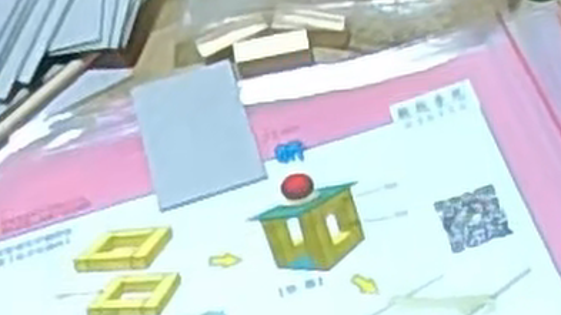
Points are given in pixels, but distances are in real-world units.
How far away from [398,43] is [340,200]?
0.251ft

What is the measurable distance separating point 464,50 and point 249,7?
3.57 inches

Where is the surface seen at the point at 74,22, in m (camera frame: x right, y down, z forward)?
(-0.082, -0.055, 0.446)

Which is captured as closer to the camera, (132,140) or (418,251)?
(418,251)

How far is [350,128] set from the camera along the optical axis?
40.5cm

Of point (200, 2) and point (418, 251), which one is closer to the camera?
point (418, 251)

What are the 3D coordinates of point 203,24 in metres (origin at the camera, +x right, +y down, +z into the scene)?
(-0.031, -0.054, 0.445)

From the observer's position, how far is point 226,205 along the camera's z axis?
393mm

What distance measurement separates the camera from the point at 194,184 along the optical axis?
1.317ft

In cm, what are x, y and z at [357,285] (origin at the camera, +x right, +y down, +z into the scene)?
(2.6, 4.3, 36.4)

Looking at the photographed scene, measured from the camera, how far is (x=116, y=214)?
40.0 centimetres

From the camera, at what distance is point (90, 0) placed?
17.66 inches

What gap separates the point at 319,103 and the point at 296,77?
1.7 centimetres

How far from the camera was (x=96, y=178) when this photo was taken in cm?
41.1

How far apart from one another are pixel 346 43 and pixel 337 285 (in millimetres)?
111

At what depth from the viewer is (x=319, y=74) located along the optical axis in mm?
422

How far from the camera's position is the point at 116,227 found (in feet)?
1.299

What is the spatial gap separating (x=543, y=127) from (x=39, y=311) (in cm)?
18.6

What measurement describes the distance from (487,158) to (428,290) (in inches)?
2.19

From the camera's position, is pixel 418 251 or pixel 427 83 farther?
pixel 427 83

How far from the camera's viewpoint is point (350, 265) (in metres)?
0.370
